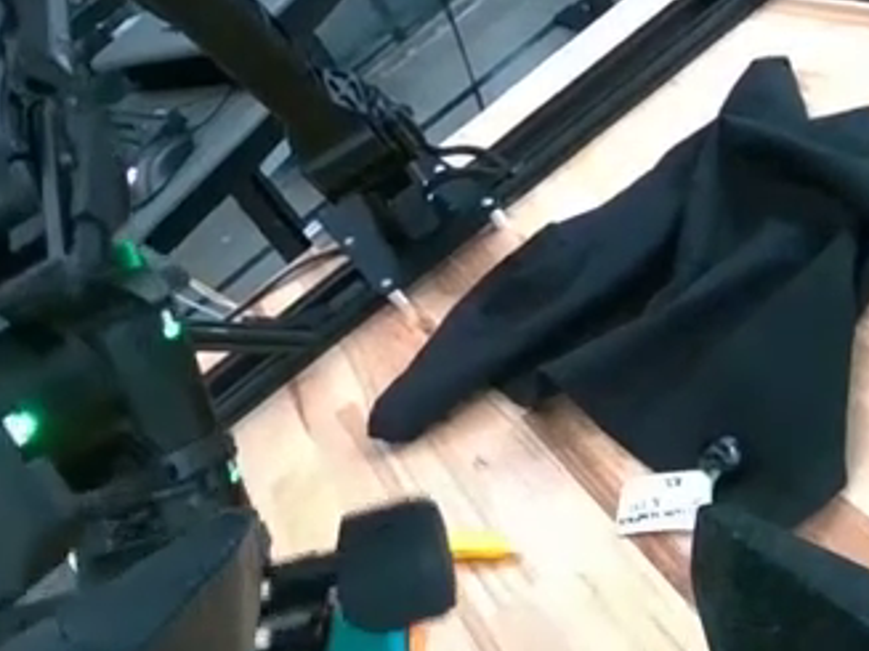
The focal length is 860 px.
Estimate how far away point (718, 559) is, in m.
0.097
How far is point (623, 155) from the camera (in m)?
0.698
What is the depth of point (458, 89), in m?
3.085
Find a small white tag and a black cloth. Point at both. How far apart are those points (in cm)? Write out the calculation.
Small white tag: pixel (663, 498), depth: about 45.4 cm
Black cloth: pixel (668, 312), depth: about 49.4 cm
Difference across the image: about 10.3 cm
Depth difference = 49.4 - 45.4 = 4.0 cm
Distance = sqrt(difference across the image^2 + depth difference^2) = sqrt(10.3^2 + 4.0^2) = 11.0 cm
